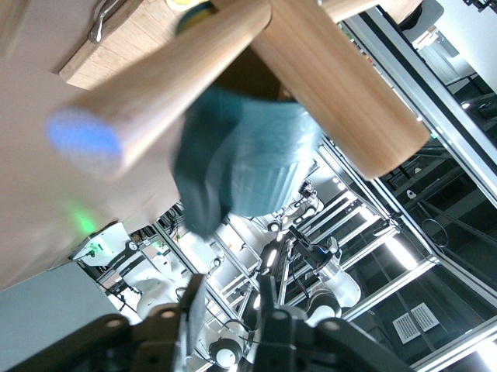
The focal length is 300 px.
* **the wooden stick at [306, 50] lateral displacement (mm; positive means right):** 27
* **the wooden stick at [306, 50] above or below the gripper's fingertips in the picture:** above
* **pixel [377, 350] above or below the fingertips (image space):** below
